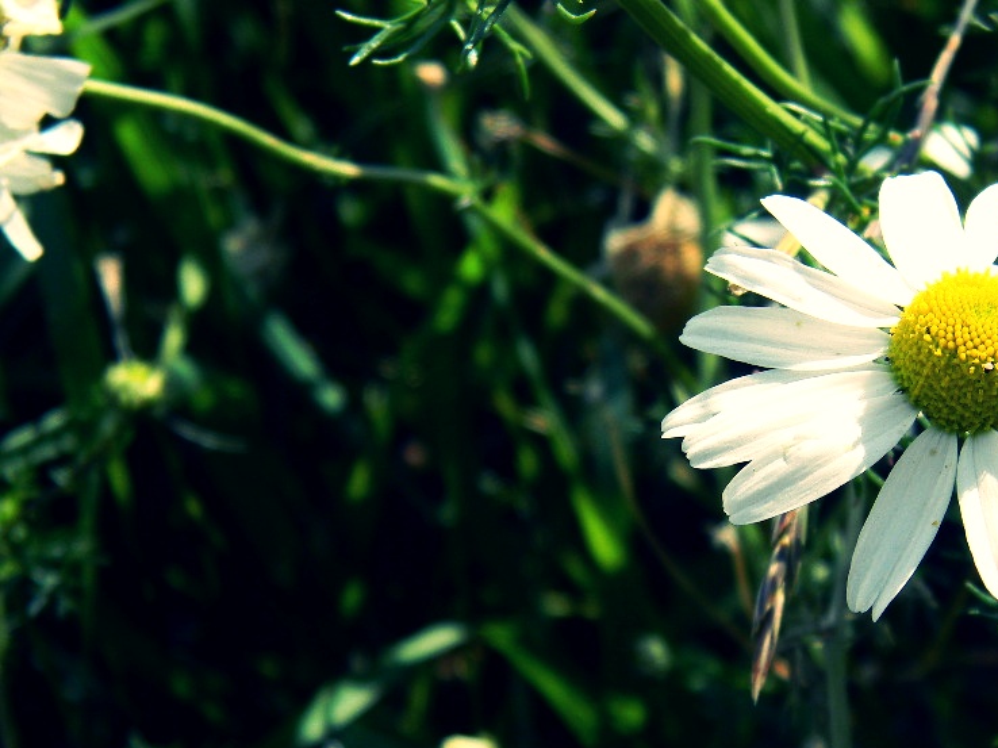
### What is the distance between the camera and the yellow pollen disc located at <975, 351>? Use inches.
Approx. 5.3 in.

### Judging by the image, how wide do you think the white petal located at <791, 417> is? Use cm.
Approx. 0.4 cm.

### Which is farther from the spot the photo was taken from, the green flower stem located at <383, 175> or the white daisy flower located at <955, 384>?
The green flower stem.

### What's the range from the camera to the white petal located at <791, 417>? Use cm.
Approx. 13.5 cm.

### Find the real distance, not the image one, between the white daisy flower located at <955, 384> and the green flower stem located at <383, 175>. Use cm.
Approx. 5.7 cm.

